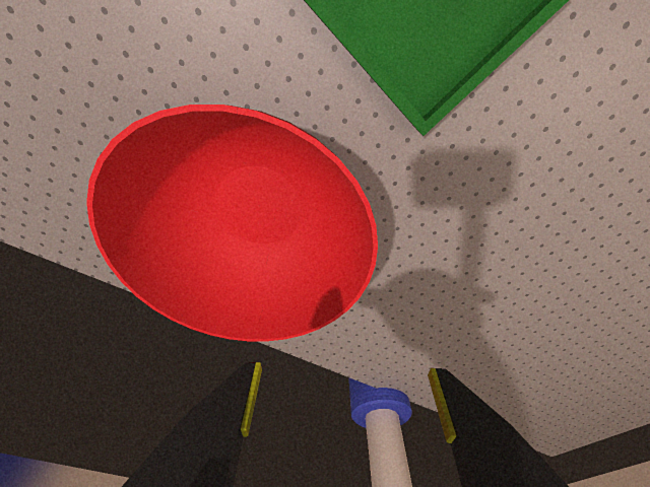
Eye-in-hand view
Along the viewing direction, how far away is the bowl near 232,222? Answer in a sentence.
It's roughly 9.9 in from the lens.
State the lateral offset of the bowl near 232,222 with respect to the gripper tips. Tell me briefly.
3.7 in left.
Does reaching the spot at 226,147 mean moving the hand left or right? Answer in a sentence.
That's left.
